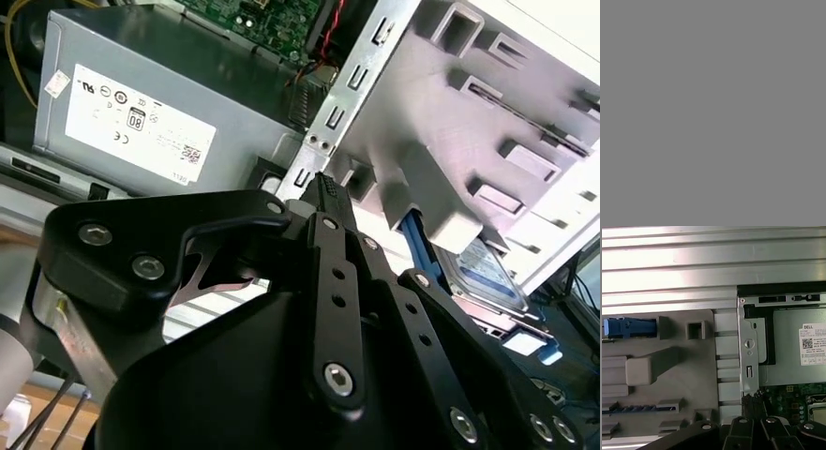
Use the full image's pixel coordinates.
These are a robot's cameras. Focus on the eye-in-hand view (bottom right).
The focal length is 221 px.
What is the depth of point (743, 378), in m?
0.21
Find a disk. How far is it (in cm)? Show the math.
Location: (626, 327)
Edge pixels: (630, 317), (630, 338)
Size in pixels = 338 − 317 = 21 px
Physical size ≈ 2.4 cm
Distance = focal length × physical size ÷ size in pixels = 221 × 2.4 ÷ 21 = 25.3 cm
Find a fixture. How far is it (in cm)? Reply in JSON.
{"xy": [695, 366], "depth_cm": 37.1}
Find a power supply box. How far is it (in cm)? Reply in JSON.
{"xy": [823, 366], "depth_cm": 22.4}
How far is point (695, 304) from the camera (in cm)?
38.1
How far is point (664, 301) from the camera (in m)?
0.38
